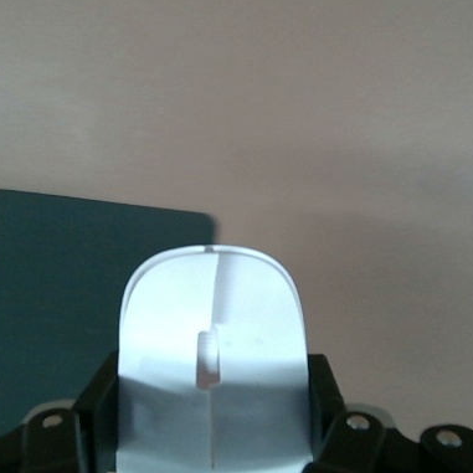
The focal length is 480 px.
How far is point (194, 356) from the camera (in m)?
0.131
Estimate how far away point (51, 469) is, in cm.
8.9
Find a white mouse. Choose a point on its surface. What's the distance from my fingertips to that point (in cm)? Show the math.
Where the fingertips would meet: pixel (217, 392), depth ≈ 16.4 cm
White mouse: pixel (214, 402), depth ≈ 13.0 cm
Ahead = object depth - fingertip depth = 13.0 - 16.4 = -3.4 cm
Right of the fingertips ≈ 0.1 cm
Down from the fingertips ≈ -1.0 cm
Total distance = √(ahead² + right² + down²) = √((-3.4)² + 0.1² + (-1.0)²) = 3.5 cm
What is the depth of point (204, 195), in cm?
34.0
